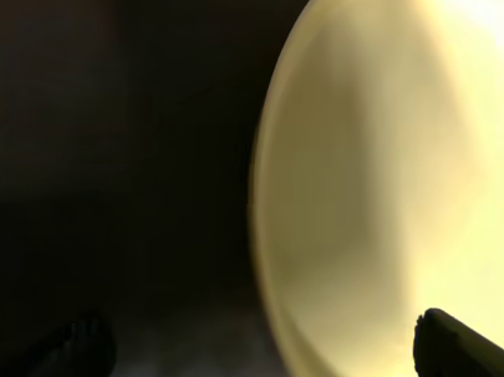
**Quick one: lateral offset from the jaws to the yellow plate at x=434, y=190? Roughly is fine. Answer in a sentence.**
The horizontal offset in the image from the tool tip to the yellow plate at x=434, y=190 is 7 centimetres right.

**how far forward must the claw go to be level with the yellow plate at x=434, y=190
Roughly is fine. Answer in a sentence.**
The gripper's remaining advance to be level with the yellow plate at x=434, y=190 is 7 centimetres.

